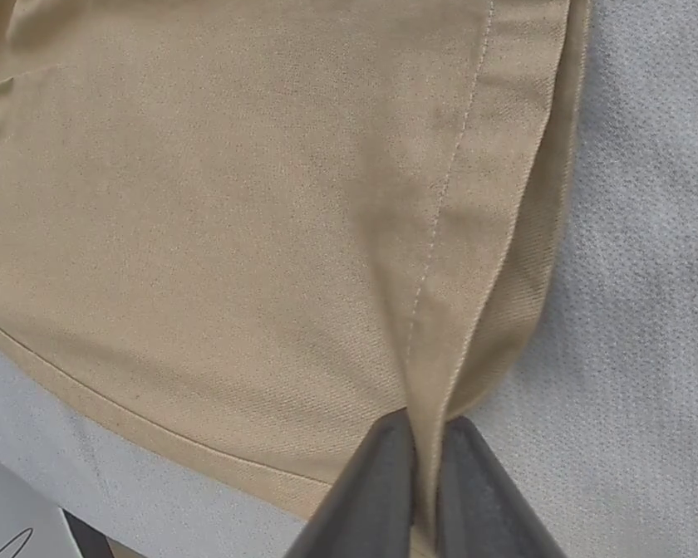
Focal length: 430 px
(1) Where along the depth axis is the surface at (100, 283), counting from the camera? Use a full sentence.
Solution: The range from the camera to the surface at (100, 283) is 17.5 centimeters.
(2) Tell me the distance from the camera to the surface at (271, 539). Use a full sentence.
Solution: By my estimate, the surface at (271, 539) is 17.5 centimeters from the camera.
(3) Ranking the surface at (56, 227) and the surface at (154, 276) by distance from the camera, which comes out farther? Use a full sentence.
Solution: Of the two, the surface at (56, 227) and the surface at (154, 276), the farther is the surface at (56, 227).
(4) What is the true 3D distance from the surface at (179, 254) to the surface at (56, 227)? Use a full sentence.
Solution: The 3D distance between the surface at (179, 254) and the surface at (56, 227) comes to 8.8 centimeters.
(5) I'd like to know the distance between the surface at (160, 151) and the surface at (154, 276). Use a full sentence.
Solution: The direct distance between the surface at (160, 151) and the surface at (154, 276) works out to 4.6 centimeters.
(6) Tell me how far into the scene the surface at (179, 254) sits, measured from the camera. Use a full sentence.
Solution: The camera sees the surface at (179, 254) at a depth of 15.2 centimeters.
(7) Estimate how far from the lens the surface at (167, 310) is. Tell me briefly.
Solution: The depth of the surface at (167, 310) is 15.7 centimeters.
